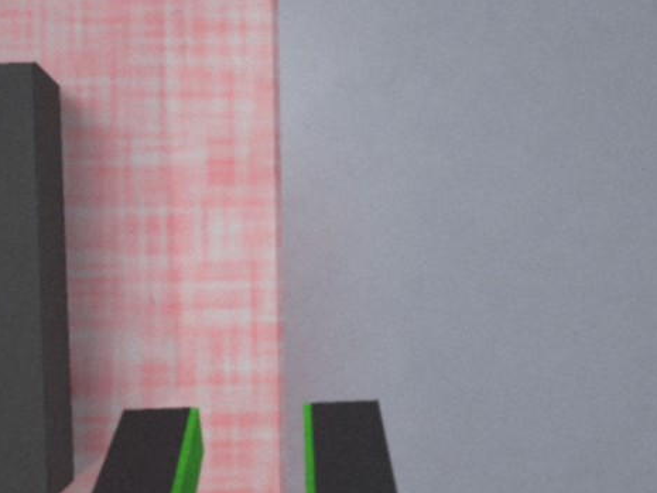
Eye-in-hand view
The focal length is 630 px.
Which sits in front relative to the camera, the spot at pixel (208, 125) or the spot at pixel (291, 304)?
A. the spot at pixel (208, 125) B. the spot at pixel (291, 304)
-> A
If you measured from the camera, would the spot at pixel (218, 146) or the spot at pixel (656, 322) be closer?
A. the spot at pixel (656, 322) B. the spot at pixel (218, 146)
-> B
Between the spot at pixel (613, 61) and the spot at pixel (264, 363), which is further from where the shot was taken?
A. the spot at pixel (613, 61) B. the spot at pixel (264, 363)
-> A
At what distance from the camera does the spot at pixel (630, 36) appear?
A. 74.6 cm B. 114.9 cm C. 48.4 cm
-> B
How much is the distance from the spot at pixel (291, 304) to the spot at pixel (656, 322)?
A. 63.6 cm B. 36.4 cm
-> A
